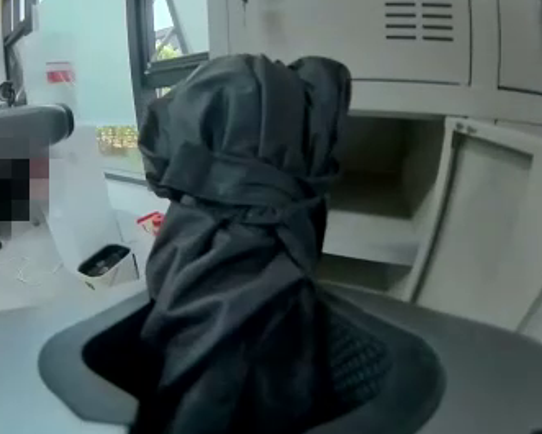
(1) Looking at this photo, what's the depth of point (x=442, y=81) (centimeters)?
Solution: about 19.1 cm
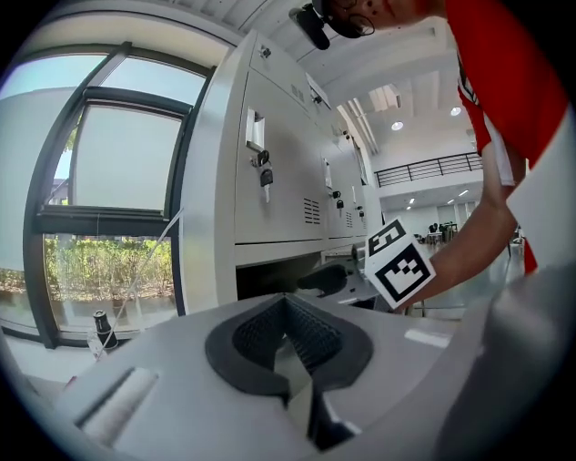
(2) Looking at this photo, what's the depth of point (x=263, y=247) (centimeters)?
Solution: about 22.6 cm
